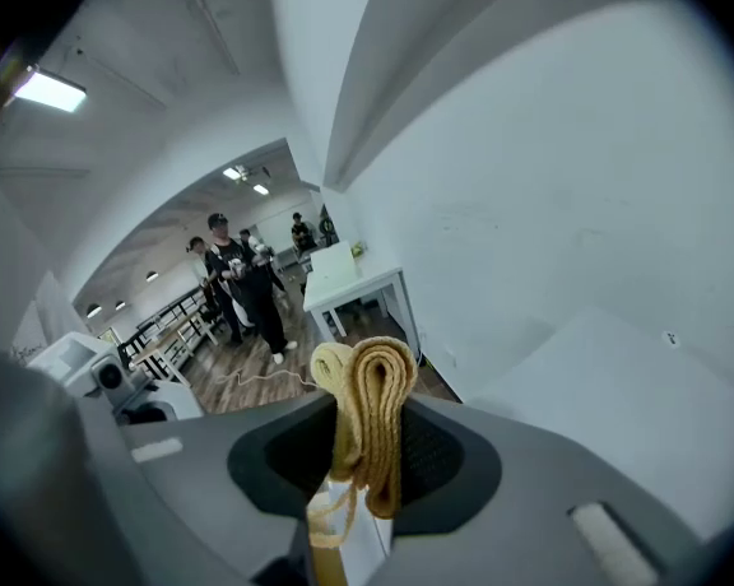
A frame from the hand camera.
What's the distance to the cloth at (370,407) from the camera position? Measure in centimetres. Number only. 8
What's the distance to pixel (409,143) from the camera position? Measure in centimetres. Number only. 52
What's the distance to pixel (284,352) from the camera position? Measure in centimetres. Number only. 222
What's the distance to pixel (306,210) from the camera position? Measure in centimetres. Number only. 480
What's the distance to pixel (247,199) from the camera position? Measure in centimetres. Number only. 434
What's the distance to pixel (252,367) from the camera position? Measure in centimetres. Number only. 216
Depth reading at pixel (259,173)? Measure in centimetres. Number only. 408
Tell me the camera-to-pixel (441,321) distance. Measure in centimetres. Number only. 85
